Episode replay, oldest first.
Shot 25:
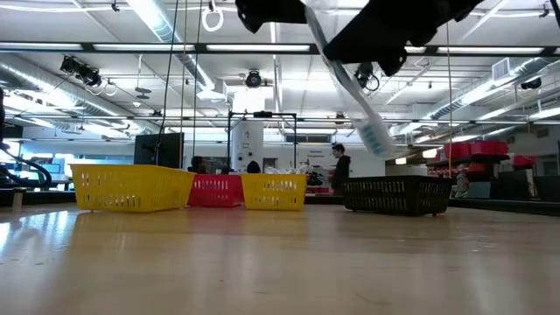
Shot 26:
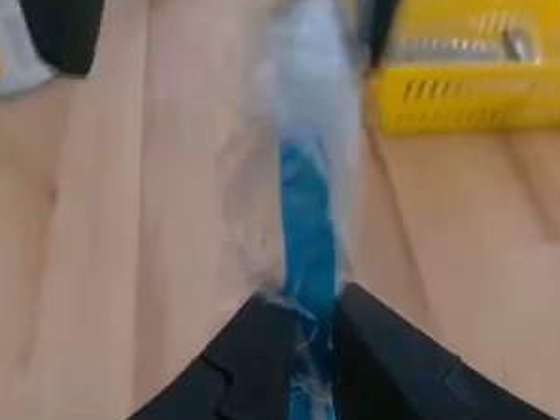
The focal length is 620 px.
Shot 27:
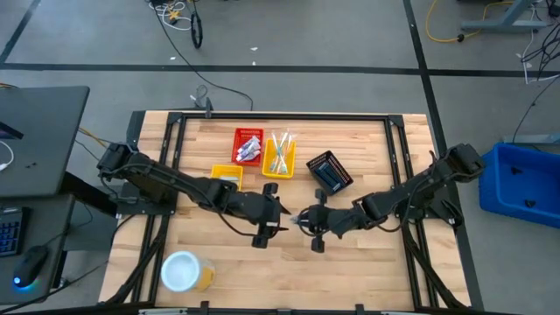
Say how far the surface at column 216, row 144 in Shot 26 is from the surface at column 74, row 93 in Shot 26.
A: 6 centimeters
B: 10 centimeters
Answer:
B
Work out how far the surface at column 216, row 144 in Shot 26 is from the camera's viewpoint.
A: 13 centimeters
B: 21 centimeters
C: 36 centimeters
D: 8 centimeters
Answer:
C
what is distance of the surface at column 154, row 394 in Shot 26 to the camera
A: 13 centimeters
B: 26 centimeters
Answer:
B
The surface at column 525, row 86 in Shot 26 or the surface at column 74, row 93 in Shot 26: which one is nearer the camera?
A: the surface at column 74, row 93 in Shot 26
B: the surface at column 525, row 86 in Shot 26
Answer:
B
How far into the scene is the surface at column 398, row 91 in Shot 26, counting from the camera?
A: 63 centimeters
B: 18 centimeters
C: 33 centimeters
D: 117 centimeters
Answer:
C
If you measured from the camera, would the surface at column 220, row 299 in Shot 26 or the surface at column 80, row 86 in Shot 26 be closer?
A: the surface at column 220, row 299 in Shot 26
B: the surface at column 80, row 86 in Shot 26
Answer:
A
